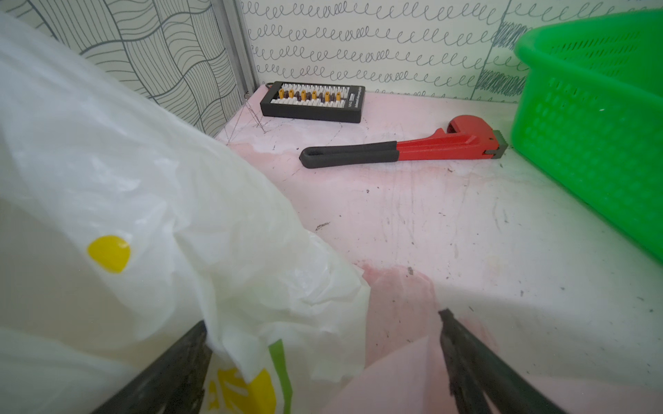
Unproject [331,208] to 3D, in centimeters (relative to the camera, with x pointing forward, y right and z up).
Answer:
(22.6, 0.4, -0.6)

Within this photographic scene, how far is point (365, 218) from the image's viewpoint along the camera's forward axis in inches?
8.52

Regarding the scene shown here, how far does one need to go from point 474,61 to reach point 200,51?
1.318ft

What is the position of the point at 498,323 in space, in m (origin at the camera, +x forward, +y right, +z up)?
(0.157, 0.116, -0.077)

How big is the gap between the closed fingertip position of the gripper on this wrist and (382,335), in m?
0.078

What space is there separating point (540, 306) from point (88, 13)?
1.427ft

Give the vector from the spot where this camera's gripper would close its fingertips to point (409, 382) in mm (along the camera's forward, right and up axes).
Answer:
(44, 49, -51)

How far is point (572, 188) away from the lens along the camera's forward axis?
0.215m

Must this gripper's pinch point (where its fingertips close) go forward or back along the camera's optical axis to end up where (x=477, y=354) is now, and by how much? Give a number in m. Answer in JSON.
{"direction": "back", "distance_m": 0.022}

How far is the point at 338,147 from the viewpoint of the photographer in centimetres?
25.9

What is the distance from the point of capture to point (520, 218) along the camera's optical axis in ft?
0.683

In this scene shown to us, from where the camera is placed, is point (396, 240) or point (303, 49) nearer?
point (396, 240)

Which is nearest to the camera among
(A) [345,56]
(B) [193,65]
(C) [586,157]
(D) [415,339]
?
(D) [415,339]

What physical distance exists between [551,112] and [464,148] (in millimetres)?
71

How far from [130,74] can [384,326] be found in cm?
34.2

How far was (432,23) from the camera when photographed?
0.322m

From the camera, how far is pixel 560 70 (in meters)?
0.179

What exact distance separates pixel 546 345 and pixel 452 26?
0.356 metres

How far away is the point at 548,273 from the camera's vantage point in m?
0.176

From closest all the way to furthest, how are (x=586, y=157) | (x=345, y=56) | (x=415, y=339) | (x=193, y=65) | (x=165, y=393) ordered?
(x=165, y=393) < (x=415, y=339) < (x=586, y=157) < (x=193, y=65) < (x=345, y=56)

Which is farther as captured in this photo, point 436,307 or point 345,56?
point 345,56

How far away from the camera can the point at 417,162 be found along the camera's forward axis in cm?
26.1

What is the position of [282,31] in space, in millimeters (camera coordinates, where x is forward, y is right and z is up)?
(377, -71, 258)

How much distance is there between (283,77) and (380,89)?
0.177 metres

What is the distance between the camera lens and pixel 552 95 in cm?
20.1

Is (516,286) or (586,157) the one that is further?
(586,157)

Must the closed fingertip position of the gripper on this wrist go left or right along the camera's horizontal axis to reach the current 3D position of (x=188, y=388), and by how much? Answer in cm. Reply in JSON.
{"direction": "left", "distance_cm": 4.9}
